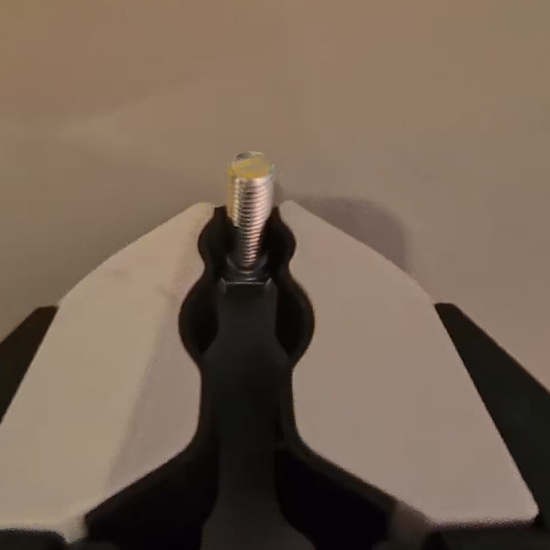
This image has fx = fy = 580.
Operator: What's the depth to pixel (248, 117) (centimetres)?
Robot: 15.7
Operator: Camera-wise, pixel (74, 36) or pixel (281, 545), which is closer?
Robot: pixel (281, 545)
Operator: i need the depth for pixel (361, 403)
Use centimetres.
Robot: 8.0
